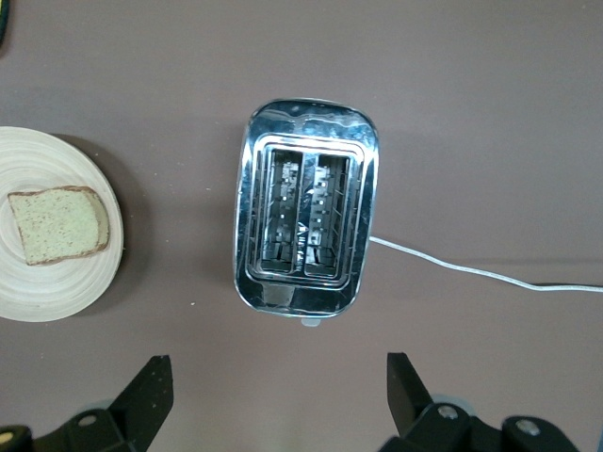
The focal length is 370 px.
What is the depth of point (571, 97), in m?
0.558
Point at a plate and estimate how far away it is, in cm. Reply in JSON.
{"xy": [49, 292], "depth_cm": 58.2}
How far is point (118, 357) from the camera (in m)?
0.625
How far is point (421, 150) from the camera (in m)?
0.569
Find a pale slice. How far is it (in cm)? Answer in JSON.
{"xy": [61, 220], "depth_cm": 55.5}
